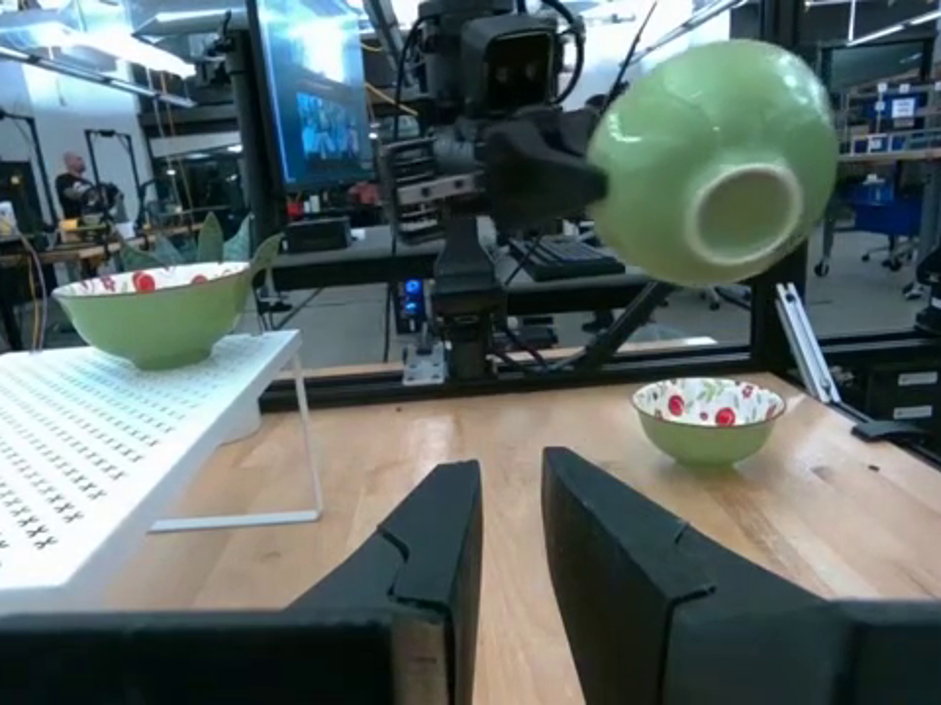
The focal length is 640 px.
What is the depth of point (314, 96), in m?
1.134
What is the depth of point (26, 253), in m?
3.486
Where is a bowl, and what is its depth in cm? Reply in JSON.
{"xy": [693, 400], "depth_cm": 57.4}
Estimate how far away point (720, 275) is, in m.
0.301
